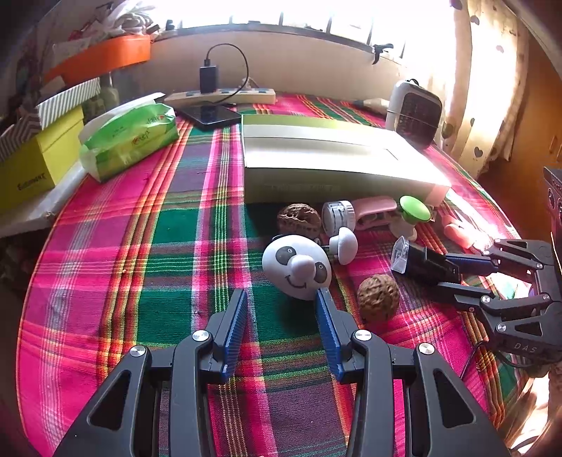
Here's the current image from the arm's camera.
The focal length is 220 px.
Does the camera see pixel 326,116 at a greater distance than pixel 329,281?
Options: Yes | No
Yes

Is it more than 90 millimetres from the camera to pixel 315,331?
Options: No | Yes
Yes

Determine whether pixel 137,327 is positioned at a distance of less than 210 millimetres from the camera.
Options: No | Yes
Yes

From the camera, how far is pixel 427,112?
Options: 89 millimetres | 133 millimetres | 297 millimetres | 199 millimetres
297 millimetres

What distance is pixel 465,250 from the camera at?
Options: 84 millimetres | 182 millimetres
182 millimetres

